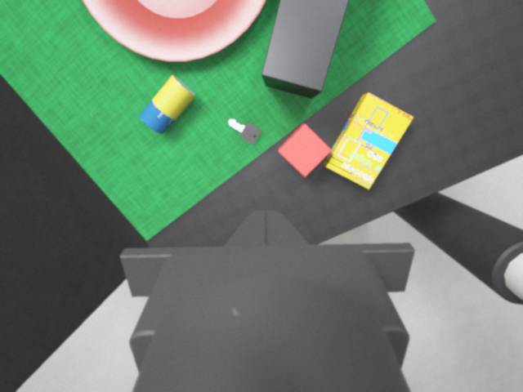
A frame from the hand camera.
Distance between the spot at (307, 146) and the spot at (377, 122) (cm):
9
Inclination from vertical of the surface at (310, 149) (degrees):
90
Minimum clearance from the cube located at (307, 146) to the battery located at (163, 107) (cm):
12
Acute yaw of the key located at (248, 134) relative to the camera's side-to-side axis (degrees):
31
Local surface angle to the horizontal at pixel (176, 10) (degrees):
0
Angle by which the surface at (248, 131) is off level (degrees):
0
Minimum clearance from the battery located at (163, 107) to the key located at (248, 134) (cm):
5
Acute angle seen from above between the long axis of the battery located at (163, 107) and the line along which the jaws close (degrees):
45
